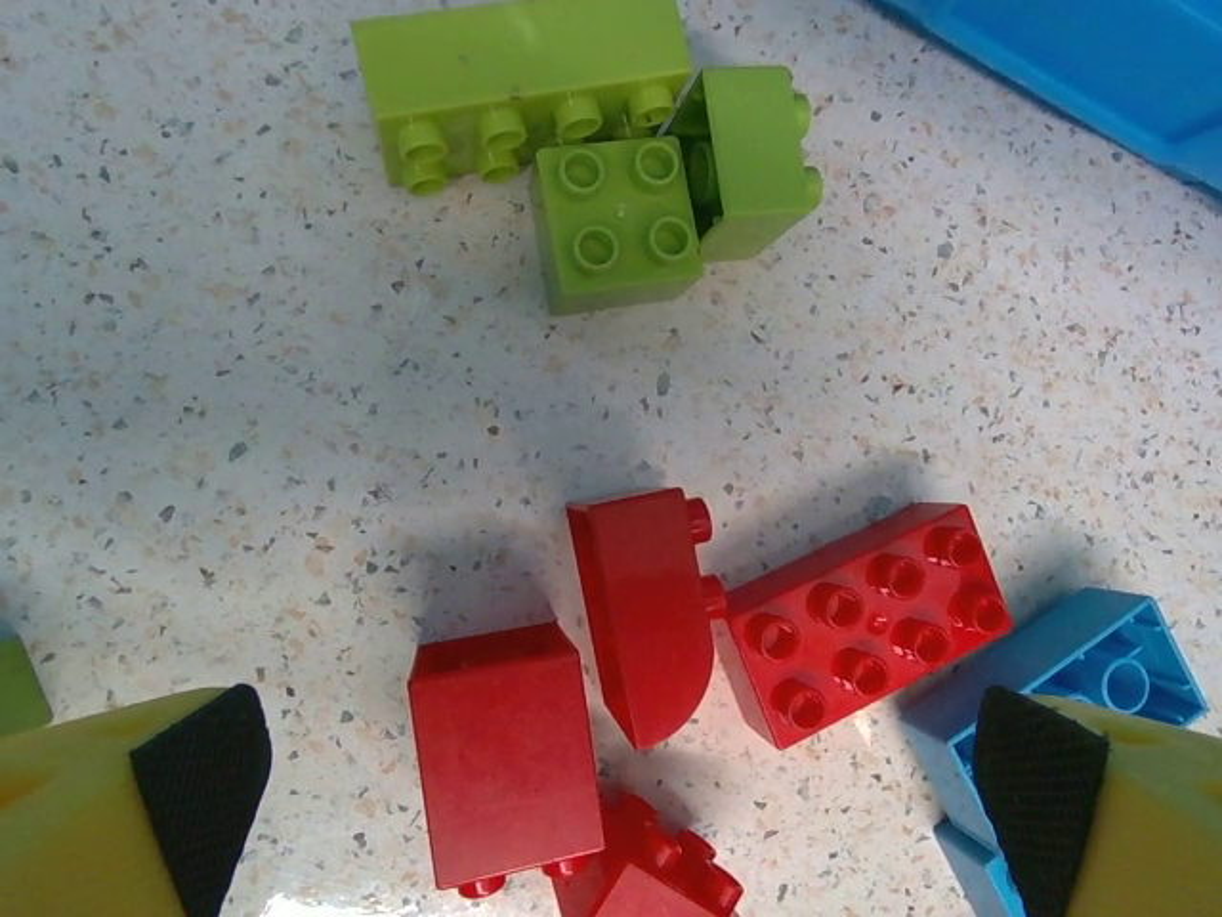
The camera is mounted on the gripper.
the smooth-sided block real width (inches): 1.2
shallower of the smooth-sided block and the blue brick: smooth-sided block
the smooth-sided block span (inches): 1.8
